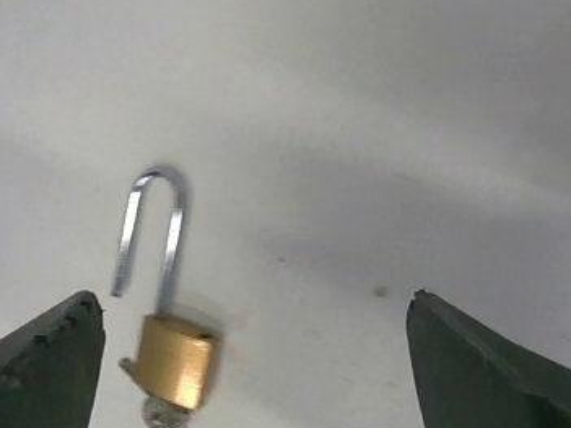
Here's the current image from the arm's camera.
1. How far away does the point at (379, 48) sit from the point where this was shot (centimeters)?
19.6 cm
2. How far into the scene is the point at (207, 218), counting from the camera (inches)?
8.8 in
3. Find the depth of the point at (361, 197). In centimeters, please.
20.1 cm
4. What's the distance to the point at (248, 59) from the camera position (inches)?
8.4 in
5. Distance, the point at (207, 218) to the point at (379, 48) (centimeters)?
8.2 cm
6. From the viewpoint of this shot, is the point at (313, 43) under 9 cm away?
no
